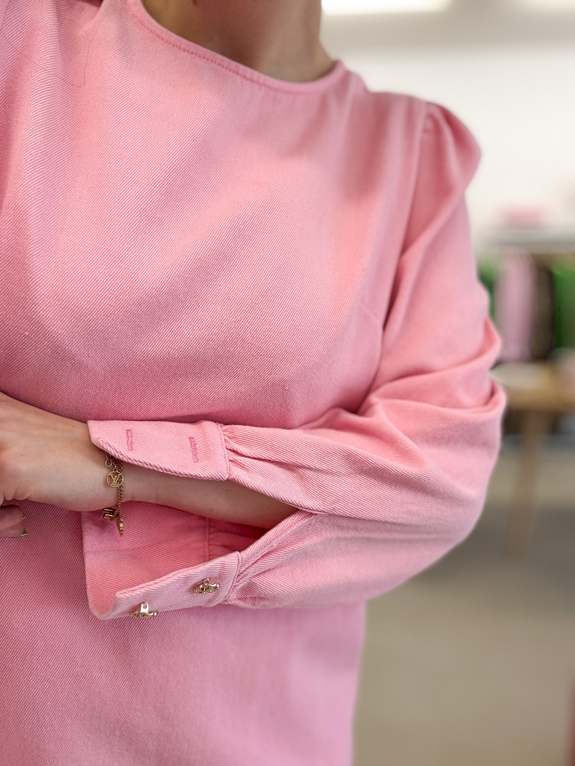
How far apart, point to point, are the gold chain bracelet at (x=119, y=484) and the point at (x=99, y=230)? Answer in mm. 164 millimetres
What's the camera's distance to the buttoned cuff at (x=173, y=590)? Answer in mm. 664 millimetres
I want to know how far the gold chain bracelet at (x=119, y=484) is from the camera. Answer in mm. 663 millimetres
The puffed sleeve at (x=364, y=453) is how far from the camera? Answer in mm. 695 millimetres
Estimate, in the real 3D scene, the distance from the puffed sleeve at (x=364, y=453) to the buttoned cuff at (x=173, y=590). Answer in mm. 156 millimetres
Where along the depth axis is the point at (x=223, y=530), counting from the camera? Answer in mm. 710 millimetres
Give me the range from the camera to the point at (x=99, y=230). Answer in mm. 657 millimetres
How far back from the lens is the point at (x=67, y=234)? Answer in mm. 649 millimetres
